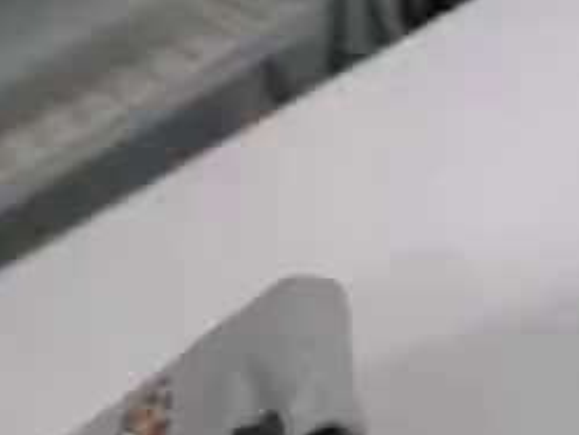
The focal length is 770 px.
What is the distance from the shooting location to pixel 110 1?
130.9 cm

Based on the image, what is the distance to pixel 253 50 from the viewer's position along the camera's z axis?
1041mm

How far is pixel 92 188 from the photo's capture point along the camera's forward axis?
1359mm

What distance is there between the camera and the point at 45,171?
3.192ft

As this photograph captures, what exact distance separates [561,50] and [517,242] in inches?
8.88

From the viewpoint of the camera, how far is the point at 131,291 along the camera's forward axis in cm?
53.6

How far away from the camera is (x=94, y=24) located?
1.309 metres

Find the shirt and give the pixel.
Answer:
[241, 358]

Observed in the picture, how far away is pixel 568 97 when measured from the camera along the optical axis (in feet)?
1.797

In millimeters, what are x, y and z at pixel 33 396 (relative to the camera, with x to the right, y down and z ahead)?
(-162, 113, 473)

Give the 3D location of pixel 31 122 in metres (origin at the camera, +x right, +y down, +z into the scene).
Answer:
(-0.369, -0.135, 1.085)

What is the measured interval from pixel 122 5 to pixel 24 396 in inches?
38.43

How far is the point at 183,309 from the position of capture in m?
0.497

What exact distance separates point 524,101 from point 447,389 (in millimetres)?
266

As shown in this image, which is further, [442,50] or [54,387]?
[442,50]

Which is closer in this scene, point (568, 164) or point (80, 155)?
point (568, 164)

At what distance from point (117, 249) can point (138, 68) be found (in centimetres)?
58.5

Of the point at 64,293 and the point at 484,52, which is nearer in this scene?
the point at 64,293
